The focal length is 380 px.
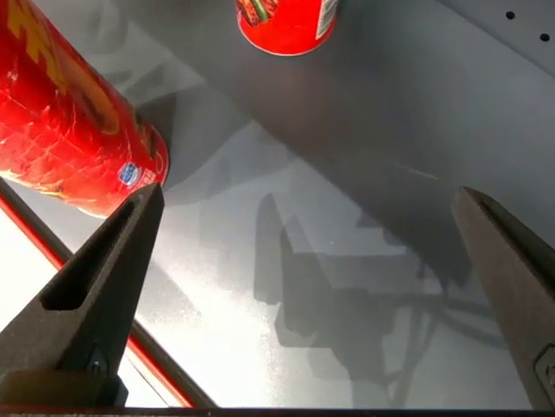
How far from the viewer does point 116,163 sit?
0.591 ft

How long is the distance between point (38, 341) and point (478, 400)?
22.9 centimetres

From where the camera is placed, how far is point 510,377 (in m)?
0.214

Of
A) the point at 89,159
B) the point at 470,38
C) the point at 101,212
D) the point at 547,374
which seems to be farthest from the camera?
the point at 470,38

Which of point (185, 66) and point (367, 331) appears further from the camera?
point (185, 66)

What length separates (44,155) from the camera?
0.139m

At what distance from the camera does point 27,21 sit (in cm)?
11.4

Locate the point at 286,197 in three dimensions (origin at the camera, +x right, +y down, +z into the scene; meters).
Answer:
(0.006, -0.007, 0.248)

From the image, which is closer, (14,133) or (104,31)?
(14,133)

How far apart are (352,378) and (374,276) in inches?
2.39

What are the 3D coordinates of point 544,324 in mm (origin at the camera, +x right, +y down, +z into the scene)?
(57, 25, 79)

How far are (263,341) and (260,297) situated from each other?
0.026 meters

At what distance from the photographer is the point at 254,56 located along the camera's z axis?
27.6 cm

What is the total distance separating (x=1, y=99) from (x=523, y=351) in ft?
0.506

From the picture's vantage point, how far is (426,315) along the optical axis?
0.225 meters

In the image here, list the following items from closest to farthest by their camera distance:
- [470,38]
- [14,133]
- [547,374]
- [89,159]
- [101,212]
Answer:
1. [547,374]
2. [14,133]
3. [89,159]
4. [101,212]
5. [470,38]

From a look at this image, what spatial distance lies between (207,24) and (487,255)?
26.3 centimetres

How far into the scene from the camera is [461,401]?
21.1 centimetres

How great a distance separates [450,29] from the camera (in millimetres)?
273

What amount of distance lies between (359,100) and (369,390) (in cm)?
18.7

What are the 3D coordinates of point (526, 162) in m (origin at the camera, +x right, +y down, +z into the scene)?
(0.165, -0.030, 0.245)

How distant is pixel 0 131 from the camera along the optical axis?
0.118 metres

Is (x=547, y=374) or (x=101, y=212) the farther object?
(x=101, y=212)
